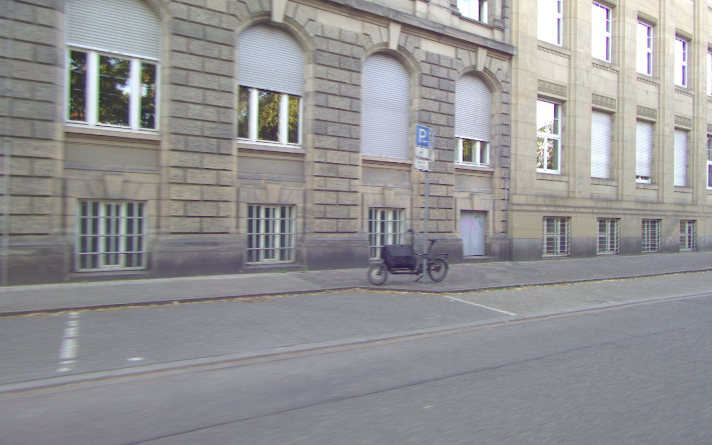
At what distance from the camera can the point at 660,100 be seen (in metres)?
20.7

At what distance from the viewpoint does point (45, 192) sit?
8.27m

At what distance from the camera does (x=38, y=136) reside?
8174 millimetres

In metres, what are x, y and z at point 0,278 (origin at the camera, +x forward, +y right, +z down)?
(7.81, -6.36, 0.96)

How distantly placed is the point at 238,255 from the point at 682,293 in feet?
32.4

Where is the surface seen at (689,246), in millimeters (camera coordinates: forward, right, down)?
(22385, 15975, 1101)

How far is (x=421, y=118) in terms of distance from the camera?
523 inches

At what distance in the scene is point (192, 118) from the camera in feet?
32.1

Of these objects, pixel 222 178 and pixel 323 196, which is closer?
pixel 222 178

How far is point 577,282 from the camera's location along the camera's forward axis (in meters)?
11.1

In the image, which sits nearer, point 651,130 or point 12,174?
point 12,174

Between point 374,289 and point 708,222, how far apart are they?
2296cm

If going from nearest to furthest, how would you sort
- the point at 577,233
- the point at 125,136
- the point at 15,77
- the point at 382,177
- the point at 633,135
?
1. the point at 15,77
2. the point at 125,136
3. the point at 382,177
4. the point at 577,233
5. the point at 633,135

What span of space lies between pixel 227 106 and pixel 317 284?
446 centimetres

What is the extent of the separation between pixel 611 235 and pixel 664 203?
173 inches

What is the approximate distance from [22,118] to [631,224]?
69.1 ft

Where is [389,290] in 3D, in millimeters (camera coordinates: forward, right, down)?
(9098, 661, 1305)

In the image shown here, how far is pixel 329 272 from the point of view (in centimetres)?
1086

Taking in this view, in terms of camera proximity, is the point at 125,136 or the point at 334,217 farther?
the point at 334,217

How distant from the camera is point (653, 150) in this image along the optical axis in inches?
817

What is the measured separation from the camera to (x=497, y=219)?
15263mm

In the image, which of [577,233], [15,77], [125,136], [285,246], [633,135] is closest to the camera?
[15,77]

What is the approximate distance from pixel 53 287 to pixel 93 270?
1.13 meters
